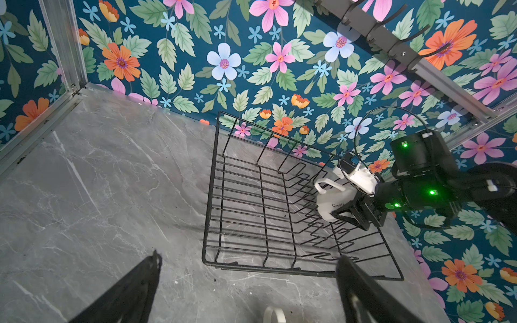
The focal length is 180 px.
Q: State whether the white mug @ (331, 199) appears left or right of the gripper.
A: right
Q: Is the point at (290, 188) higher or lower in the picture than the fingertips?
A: higher
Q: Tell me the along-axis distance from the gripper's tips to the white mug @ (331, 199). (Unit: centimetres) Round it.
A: 31
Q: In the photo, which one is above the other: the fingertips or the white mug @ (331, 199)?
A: the white mug @ (331, 199)
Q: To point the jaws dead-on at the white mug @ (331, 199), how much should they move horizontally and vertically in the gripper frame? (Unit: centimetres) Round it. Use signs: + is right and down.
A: [22, 20]
